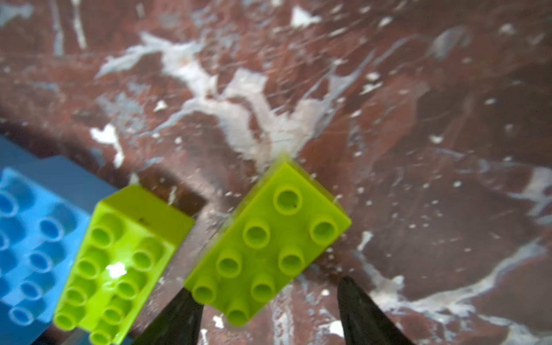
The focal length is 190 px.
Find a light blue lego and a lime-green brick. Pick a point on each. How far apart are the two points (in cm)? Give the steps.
Light blue lego: pixel (50, 193), depth ≈ 7.1 cm
Lime-green brick: pixel (136, 233), depth ≈ 7.4 cm
Difference in the image plane ≈ 3.3 cm
Depth difference = 7.4 − 7.1 = 0.3 cm
Straight-line distance = √(difference in the image plane² + depth difference²) = √(3.3² + 0.3²) = 3.3 cm
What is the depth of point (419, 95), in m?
0.073
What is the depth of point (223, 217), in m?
0.091
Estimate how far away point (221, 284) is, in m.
0.075
